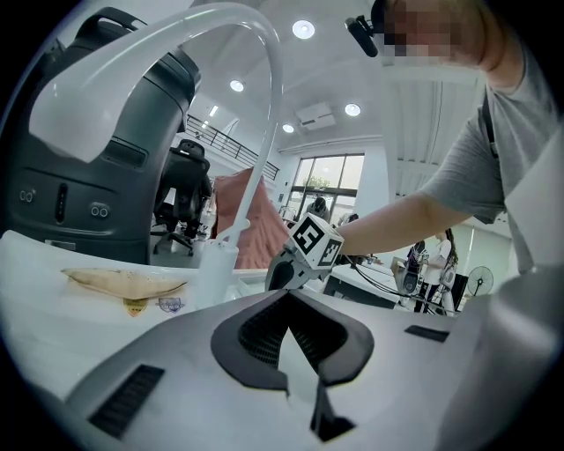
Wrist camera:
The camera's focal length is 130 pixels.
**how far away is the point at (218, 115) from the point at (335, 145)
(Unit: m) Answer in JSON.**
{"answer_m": 5.04}

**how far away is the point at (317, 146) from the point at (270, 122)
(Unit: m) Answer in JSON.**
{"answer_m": 6.25}

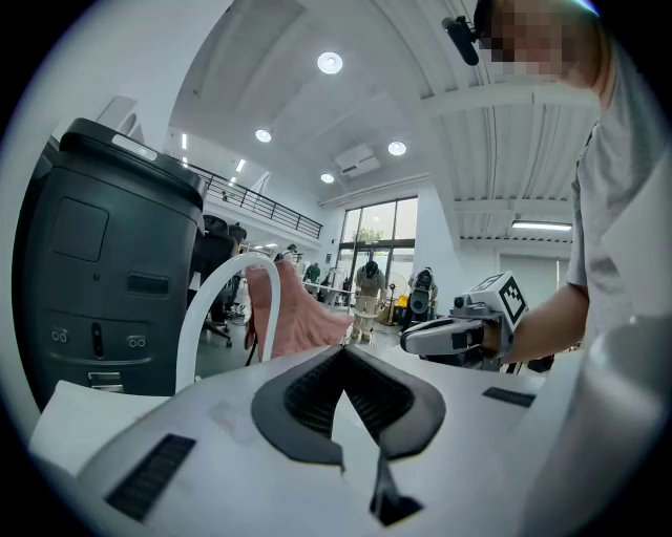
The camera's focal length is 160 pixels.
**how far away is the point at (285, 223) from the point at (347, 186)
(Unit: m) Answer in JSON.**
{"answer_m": 2.93}

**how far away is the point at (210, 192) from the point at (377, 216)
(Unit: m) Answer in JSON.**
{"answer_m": 5.89}

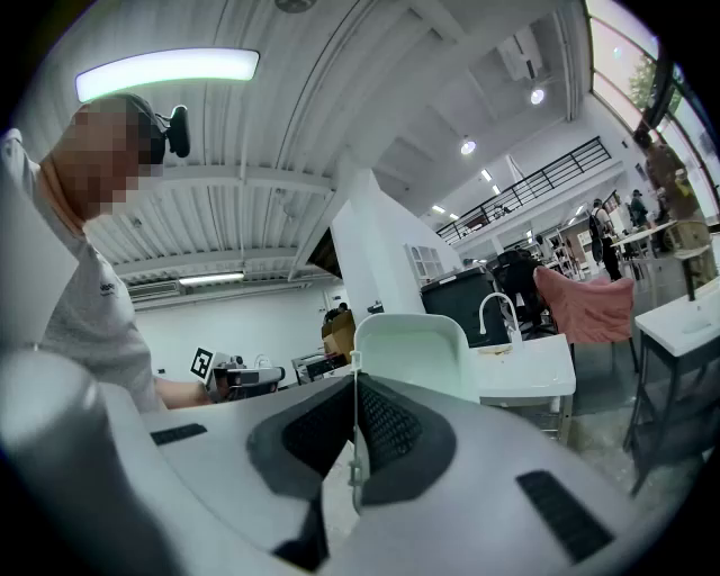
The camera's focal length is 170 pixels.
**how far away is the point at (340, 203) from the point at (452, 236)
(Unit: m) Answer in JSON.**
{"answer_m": 5.45}

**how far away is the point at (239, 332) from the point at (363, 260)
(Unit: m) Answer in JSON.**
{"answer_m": 3.26}

